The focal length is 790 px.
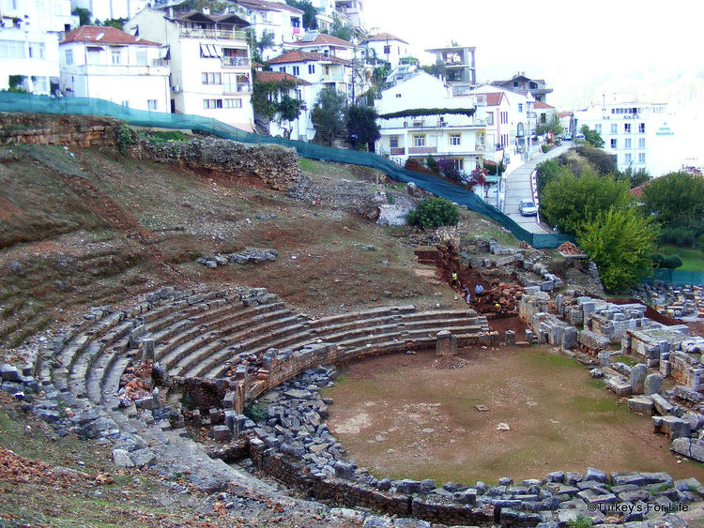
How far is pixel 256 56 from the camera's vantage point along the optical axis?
5925 cm

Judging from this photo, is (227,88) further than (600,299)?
Yes

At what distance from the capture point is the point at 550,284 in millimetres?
32594

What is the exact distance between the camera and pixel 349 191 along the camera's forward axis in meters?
37.2

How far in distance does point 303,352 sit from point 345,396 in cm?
236

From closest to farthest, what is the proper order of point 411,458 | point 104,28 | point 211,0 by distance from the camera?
point 411,458 → point 104,28 → point 211,0

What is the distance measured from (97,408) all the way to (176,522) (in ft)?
18.1

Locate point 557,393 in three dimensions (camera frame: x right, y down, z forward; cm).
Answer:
(599, 379, 2323)

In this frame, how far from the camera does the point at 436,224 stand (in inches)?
1411

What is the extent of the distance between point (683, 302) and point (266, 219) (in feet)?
65.5

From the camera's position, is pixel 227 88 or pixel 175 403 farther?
pixel 227 88

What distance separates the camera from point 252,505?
13.6m

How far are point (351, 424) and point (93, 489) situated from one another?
9326 mm

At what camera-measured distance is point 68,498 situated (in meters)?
12.0

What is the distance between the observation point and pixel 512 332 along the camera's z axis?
28.1m

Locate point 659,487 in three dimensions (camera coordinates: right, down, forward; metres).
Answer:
(6.31, 4.59, 16.33)

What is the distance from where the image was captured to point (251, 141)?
3909 cm

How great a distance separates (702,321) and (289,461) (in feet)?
75.3

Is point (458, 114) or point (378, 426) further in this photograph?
point (458, 114)

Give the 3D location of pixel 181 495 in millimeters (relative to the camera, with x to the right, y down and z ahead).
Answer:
(-2851, 3880, 13305)

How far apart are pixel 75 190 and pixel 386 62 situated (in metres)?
49.0

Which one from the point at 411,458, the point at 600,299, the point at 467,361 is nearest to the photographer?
the point at 411,458

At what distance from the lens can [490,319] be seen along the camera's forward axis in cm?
3109
